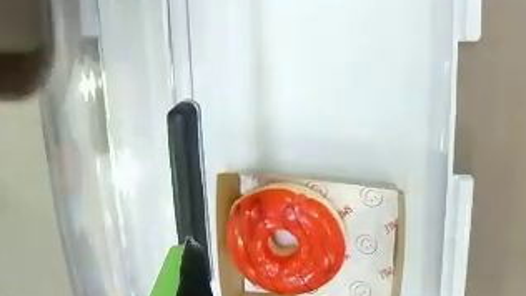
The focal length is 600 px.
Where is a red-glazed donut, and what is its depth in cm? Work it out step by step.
Pixel: (278, 207)
Edges: (227, 238), (345, 238)
Size in the image = 345 − 227 = 118 px
Real size ≈ 9.2 cm
Depth = focal length × real size ÷ size in the image = 600 × 9.2 ÷ 118 = 46.8 cm
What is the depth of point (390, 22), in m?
0.424
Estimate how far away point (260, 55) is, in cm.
44.9
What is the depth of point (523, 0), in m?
0.408
